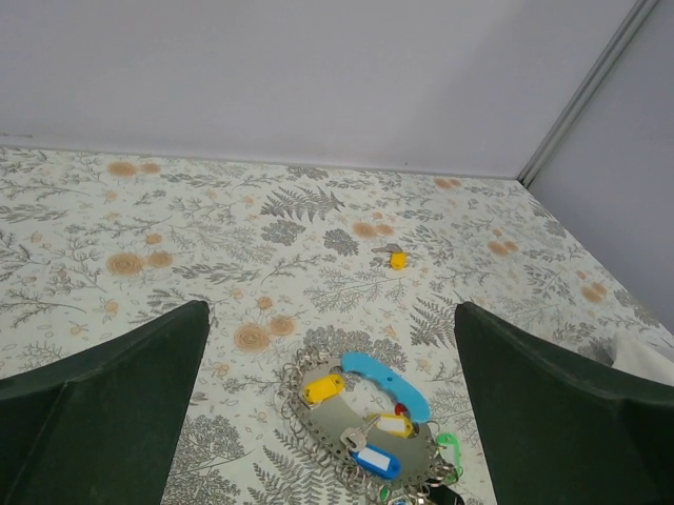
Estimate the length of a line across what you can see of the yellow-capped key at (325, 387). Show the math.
True size ≈ 4.9 cm
Opposite edges: (304, 398), (343, 379)
Size in the image = √((343 - 304)² + (398 - 379)²) = 43 px
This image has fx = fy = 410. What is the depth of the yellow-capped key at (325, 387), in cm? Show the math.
Depth = focal length × true size / size in the image = 410 × 4.9 / 43 = 46.7 cm
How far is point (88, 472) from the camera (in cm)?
8.0
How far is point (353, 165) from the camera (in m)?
0.823
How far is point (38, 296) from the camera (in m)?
0.425
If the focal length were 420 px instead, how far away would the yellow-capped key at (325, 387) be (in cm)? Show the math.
Depth = focal length × true size / size in the image = 420 × 4.9 / 43 = 47.9 cm
